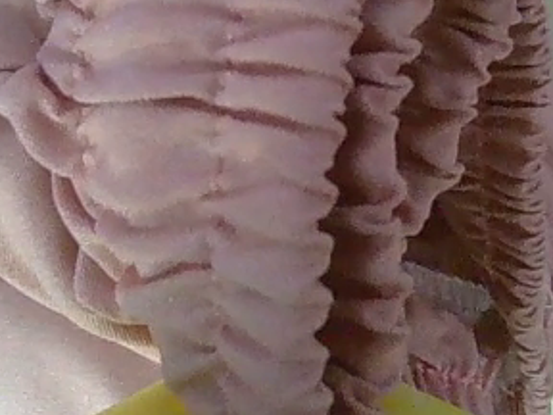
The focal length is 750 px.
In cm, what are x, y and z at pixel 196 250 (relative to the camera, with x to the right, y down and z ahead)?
(-0.8, 0.4, 7.2)

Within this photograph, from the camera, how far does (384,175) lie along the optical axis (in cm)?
7.5

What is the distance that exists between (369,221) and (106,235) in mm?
27

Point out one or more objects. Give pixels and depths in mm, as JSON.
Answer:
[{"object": "gathered waistband", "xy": [281, 72], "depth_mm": 70}]

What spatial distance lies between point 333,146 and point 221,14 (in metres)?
0.017

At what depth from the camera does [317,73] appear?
0.069m

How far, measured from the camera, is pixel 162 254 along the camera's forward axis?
0.074 metres

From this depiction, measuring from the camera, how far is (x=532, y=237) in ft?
0.469

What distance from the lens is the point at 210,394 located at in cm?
7.2

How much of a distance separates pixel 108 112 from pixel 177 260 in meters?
0.017

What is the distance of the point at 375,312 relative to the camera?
0.243 feet

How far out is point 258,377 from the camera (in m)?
0.068

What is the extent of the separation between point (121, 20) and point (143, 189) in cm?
1.8

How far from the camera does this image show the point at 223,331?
7.0cm

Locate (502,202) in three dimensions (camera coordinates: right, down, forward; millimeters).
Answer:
(42, -1, 142)
